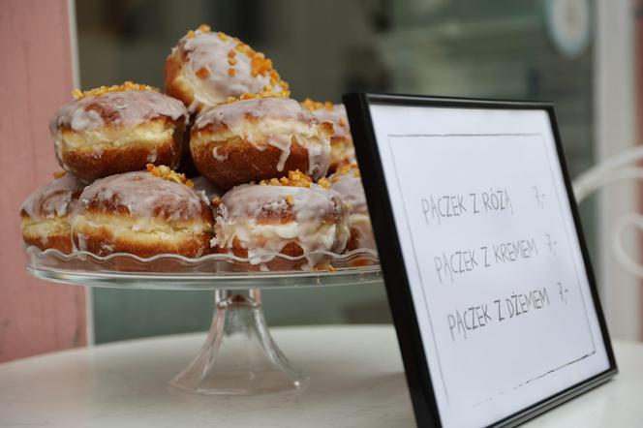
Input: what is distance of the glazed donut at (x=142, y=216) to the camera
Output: About 82.4 centimetres
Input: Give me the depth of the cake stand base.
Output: About 91.6 centimetres
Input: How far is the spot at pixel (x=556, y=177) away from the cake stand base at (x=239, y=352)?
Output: About 25.4 centimetres
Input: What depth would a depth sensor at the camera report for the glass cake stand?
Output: About 91.5 centimetres
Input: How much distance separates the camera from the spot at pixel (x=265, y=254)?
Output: About 80.5 centimetres
